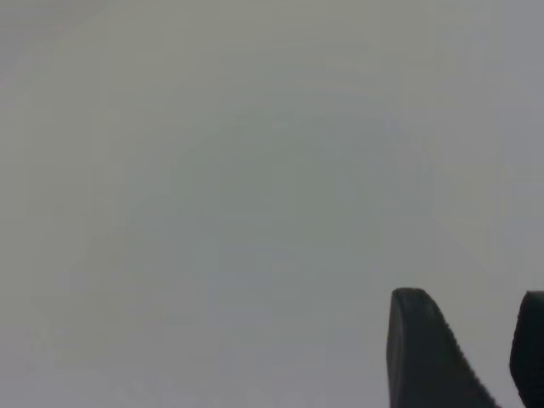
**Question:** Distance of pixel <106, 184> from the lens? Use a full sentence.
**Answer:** Pixel <106, 184> has a depth from the camera of 40.0 cm.

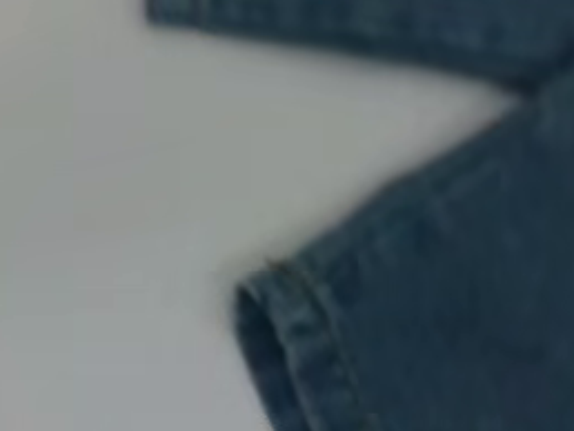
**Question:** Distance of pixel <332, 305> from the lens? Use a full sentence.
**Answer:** Pixel <332, 305> has a depth from the camera of 41.9 cm.

